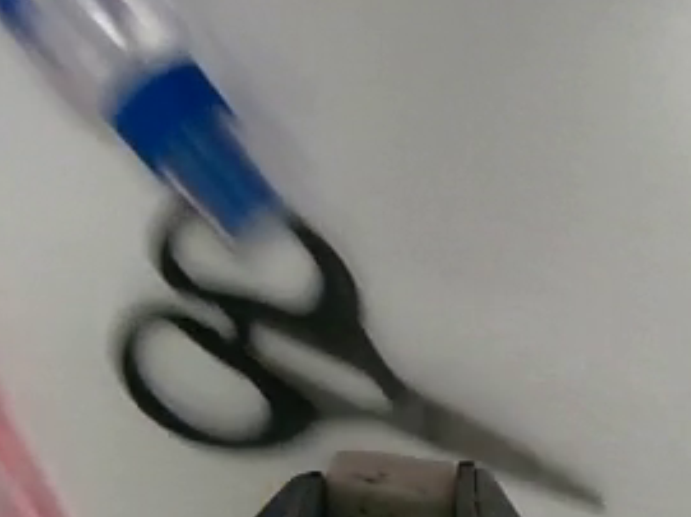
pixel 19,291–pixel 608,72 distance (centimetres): 14.9
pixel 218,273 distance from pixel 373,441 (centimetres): 5.3
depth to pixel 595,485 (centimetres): 21.7
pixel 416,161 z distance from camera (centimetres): 22.8
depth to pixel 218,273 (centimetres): 23.9
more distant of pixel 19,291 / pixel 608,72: pixel 19,291
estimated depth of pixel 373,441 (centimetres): 23.0
